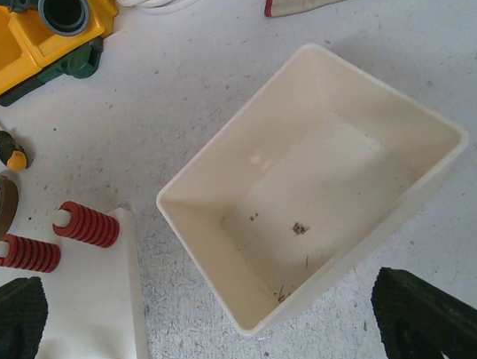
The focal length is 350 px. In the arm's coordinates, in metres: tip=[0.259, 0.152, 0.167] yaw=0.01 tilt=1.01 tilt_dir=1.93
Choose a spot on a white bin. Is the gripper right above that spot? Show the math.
White bin: pixel (330, 157)
Where the gripper would land: (326, 317)
Error right in the image ≈ 0.020 m
Error up in the image ≈ 0.108 m
Image right, in the arm's axes = (cos(yaw), sin(yaw)) = (cos(0.01), sin(0.01)) = (1.000, 0.010)
Image up, in the arm's axes = (-sin(yaw), cos(yaw)) = (-0.010, 1.000)
Move = error right × image right + error up × image up = 0.020 × (1.000, 0.010) + 0.108 × (-0.010, 1.000) = (0.019, 0.108) m
Goal = tip + move = (0.259, 0.152) + (0.019, 0.108) = (0.278, 0.260) m
Distance to move = √(0.019² + 0.108²) = 0.110 m
Lined up (within 0.02 m)? 0.110 ≥ 0.02, so no
